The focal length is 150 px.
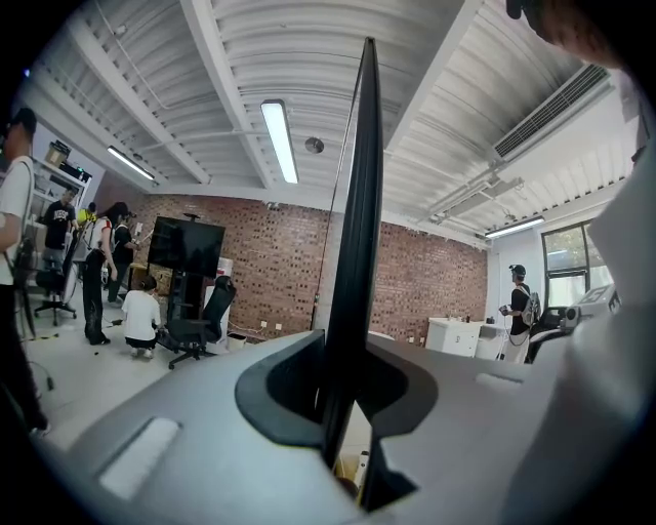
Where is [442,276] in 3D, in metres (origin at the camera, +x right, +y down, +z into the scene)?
(2.161, 0.342, 2.533)

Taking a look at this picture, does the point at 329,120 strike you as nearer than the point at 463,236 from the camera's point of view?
Yes

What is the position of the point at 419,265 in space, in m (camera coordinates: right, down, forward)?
(1.635, 0.121, 2.524)

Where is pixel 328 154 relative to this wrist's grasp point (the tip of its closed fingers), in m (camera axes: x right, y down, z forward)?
(-0.002, -1.424, 1.703)

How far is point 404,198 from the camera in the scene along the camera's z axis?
246.7cm

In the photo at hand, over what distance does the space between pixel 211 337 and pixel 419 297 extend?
120.50 inches

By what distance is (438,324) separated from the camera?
7.149 ft

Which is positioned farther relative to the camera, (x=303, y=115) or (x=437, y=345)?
(x=437, y=345)

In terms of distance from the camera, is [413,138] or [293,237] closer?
[413,138]

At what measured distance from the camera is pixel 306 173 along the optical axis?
7.475 feet

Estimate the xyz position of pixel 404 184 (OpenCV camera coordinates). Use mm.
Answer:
(1174, -1145, 2109)

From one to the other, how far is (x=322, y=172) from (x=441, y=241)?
254.3 centimetres

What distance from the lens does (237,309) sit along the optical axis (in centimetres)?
218.1

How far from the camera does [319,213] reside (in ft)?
8.198

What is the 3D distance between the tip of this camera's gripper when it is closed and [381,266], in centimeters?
251.3

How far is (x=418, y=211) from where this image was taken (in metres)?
2.681

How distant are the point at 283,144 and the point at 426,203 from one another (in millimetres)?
2494

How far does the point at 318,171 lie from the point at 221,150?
155.0 cm

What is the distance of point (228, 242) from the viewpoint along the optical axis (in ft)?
7.597

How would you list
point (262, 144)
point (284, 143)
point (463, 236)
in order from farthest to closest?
1. point (463, 236)
2. point (262, 144)
3. point (284, 143)

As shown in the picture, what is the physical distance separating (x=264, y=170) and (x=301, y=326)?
245.8 centimetres

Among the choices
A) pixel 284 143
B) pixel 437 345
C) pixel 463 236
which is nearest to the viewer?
pixel 284 143

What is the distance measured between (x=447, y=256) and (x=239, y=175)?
4265 millimetres

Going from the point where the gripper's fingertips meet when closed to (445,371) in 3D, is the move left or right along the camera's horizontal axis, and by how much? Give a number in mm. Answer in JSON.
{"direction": "right", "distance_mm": 55}

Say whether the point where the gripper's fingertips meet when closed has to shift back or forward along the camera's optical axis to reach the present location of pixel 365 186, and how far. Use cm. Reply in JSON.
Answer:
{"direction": "back", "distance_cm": 3.0}

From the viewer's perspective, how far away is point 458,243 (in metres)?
2.660

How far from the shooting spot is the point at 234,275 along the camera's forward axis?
2252 mm
